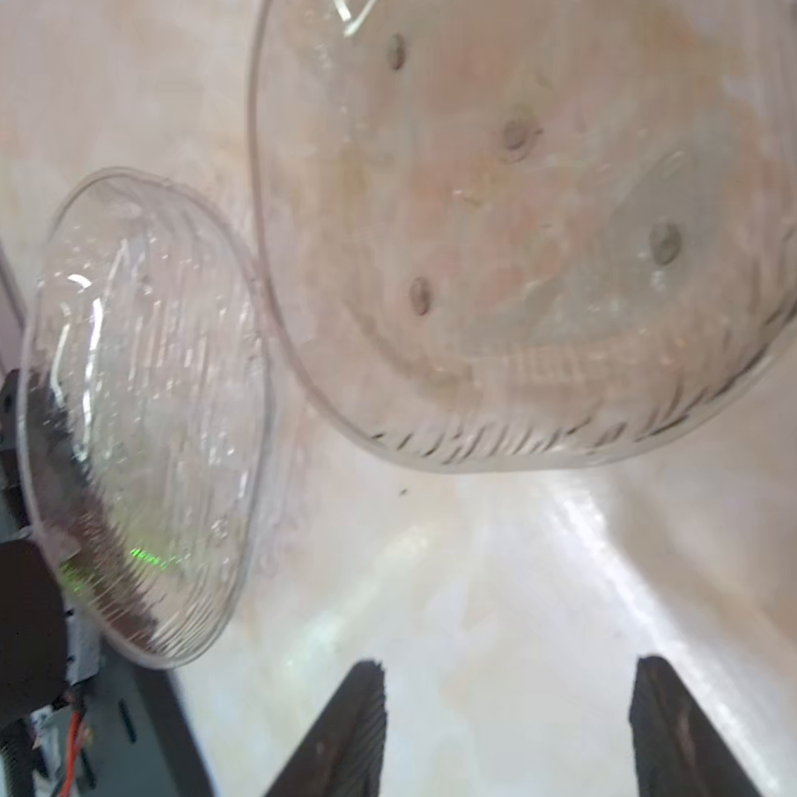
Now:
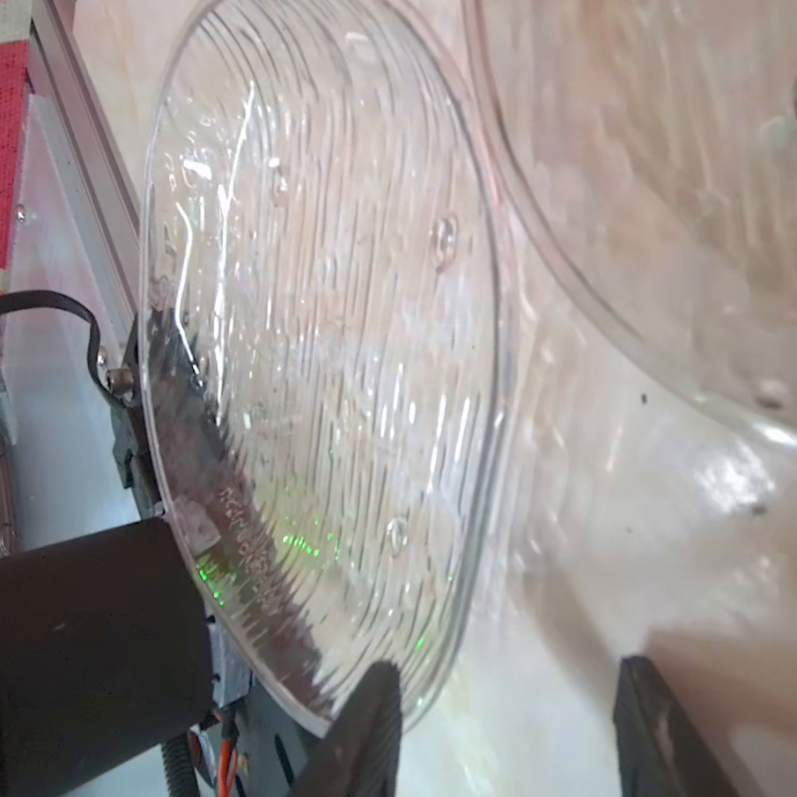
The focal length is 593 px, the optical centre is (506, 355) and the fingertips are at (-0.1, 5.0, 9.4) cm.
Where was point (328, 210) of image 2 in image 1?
[180, 313]
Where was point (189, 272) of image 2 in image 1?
[65, 346]
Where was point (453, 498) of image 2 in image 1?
[254, 502]
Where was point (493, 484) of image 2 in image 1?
[278, 490]
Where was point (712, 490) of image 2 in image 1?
[382, 484]
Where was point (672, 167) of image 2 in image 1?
[363, 316]
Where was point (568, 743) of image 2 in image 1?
[315, 645]
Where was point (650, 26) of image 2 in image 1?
[354, 245]
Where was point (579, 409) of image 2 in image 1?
[323, 442]
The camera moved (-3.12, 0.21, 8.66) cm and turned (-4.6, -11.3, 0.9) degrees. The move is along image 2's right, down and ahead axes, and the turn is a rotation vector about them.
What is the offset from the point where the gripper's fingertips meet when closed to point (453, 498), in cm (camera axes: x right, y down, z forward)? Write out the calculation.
In image 1: (254, 502)
Lens distortion: small
Without the rotation = (254, 502) rotated by (4.6, 11.3, -0.9) degrees = (388, 448)
Parallax in x = 388 − 453 = -65 px
Pixels from centre = 388 − 506 = -118 px
Depth = (focal length × move right − pixels from centre × move ahead) / parallax = (593 × (-3.12) − (-118) × 8.66) / (-65) = (-1850.16 − (-1021.88)) / (-65) = -828.28 / (-65) = 12.7 cm
Right of the camera ≈ -1.1 cm
Down from the camera ≈ 2.9 cm
From the fingertips = (right, down, depth) − fingertips = (-1.1, 2.9, 12.7) − (-0.1, 5.0, 9.4) = (-1.0, -2.1, 3.3) cm
Would the fingertips close on that exact spot? no
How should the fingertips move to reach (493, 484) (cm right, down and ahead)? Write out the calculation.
In image 1: (278, 490)
Lens distortion: small
Without the rotation = (278, 490) rotated by (4.6, 11.3, -0.9) degrees = (408, 437)
Parallax in x = 408 − 493 = -85 px
Pixels from centre = 408 − 506 = -98 px
Depth = (focal length × move right − pixels from centre × move ahead) / parallax = (593 × (-3.12) − (-98) × 8.66) / (-85) = (-1850.16 − (-848.68)) / (-85) = -1001.48 / (-85) = 11.8 cm
Right of the camera ≈ -0.2 cm
Down from the camera ≈ 2.4 cm
From the fingertips = (right, down, depth) − fingertips = (-0.2, 2.4, 11.8) − (-0.1, 5.0, 9.4) = (-0.1, -2.6, 2.4) cm
Would the fingertips close on that exact spot? no
